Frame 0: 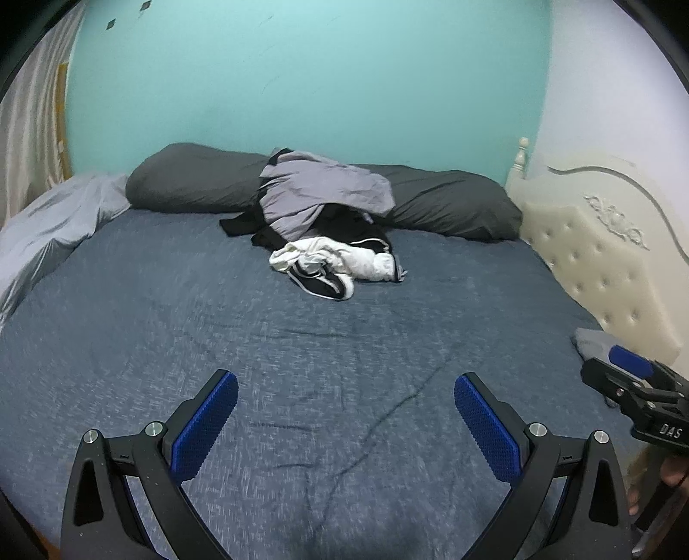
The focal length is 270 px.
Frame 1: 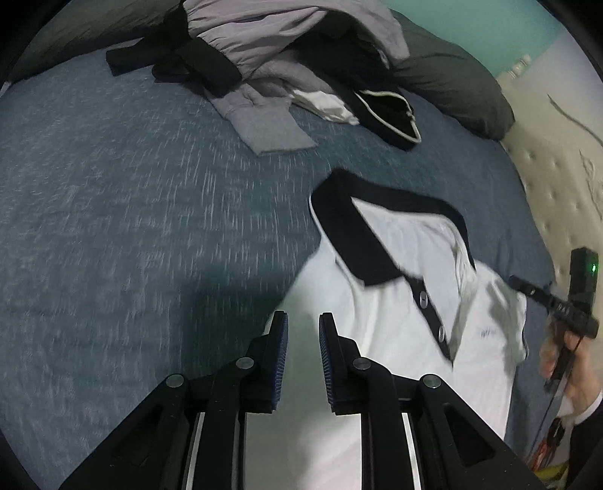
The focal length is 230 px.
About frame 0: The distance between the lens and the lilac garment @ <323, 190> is 79.1 centimeters.
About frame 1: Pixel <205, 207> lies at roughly 16.8 centimeters from the camera.
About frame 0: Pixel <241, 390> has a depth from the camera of 40.0 centimeters.
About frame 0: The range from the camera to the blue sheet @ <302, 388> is 43.2 centimeters.
